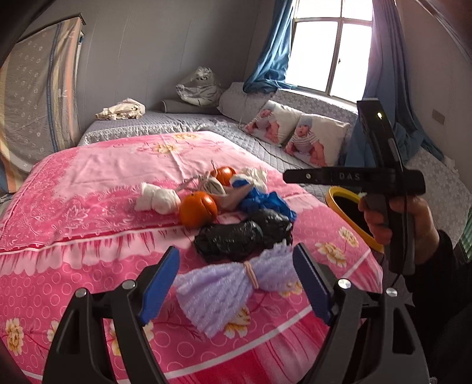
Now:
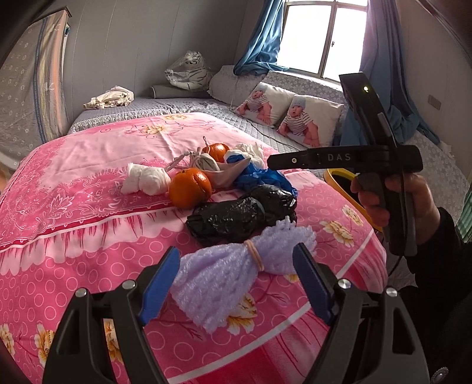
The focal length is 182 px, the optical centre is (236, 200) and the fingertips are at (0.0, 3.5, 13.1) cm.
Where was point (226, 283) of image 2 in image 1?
[225, 299]
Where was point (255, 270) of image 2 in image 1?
[251, 288]
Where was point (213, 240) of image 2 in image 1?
[216, 258]
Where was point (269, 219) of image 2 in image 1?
[267, 242]
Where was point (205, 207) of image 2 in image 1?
[211, 228]
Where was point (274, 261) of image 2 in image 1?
[268, 282]
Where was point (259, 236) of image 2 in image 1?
[257, 258]
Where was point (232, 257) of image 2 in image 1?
[232, 277]
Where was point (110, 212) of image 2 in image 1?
[124, 227]
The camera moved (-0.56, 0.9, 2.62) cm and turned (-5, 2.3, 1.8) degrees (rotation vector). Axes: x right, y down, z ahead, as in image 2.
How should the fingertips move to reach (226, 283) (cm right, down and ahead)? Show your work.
Same point in image 1: (225, 299)
Lens distortion: too large to triangulate
Depth by eye ≈ 11.3 cm
Right of the camera ≈ -0.7 cm
Down from the camera ≈ 5.5 cm
Offset = (right, down, depth) - fingertips = (-0.7, 5.5, 11.3) - (0.0, 3.5, 13.1) = (-0.7, 2.0, -1.8) cm
Between the fingers? maybe
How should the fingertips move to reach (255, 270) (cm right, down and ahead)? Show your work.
Same point in image 1: (251, 288)
Lens distortion: small
Corrected for the turn = (251, 288) rotated by (5, -2.3, -1.8) degrees = (246, 269)
Shift in x = 246 - 255 = -9 px, too small to triangulate
Depth by eye ≈ 12.6 cm
Right of the camera ≈ 1.4 cm
Down from the camera ≈ 5.1 cm
Offset = (right, down, depth) - fingertips = (1.4, 5.1, 12.6) - (0.0, 3.5, 13.1) = (1.4, 1.6, -0.5) cm
Between the fingers? maybe
